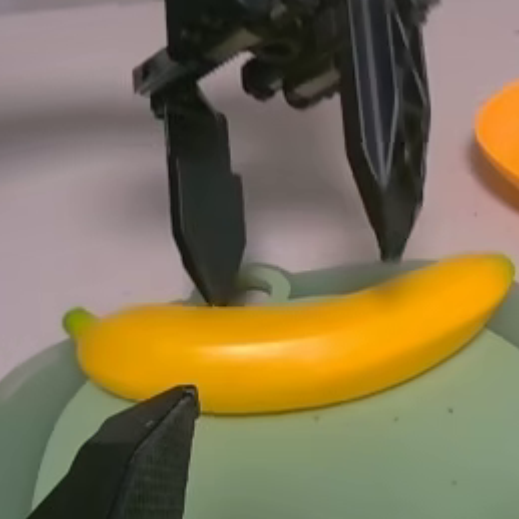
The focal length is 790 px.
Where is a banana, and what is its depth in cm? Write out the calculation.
Pixel: (327, 351)
Opposite edges: (85, 374), (488, 318)
Size in pixels = sqrt((488 - 85)^2 + (374 - 318)^2) = 407 px
True size ≈ 13.4 cm
Distance = focal length * true size / size in pixels = 790 * 13.4 / 407 = 26.0 cm
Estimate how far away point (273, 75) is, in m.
0.282
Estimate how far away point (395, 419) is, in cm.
24.8
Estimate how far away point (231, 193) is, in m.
0.286
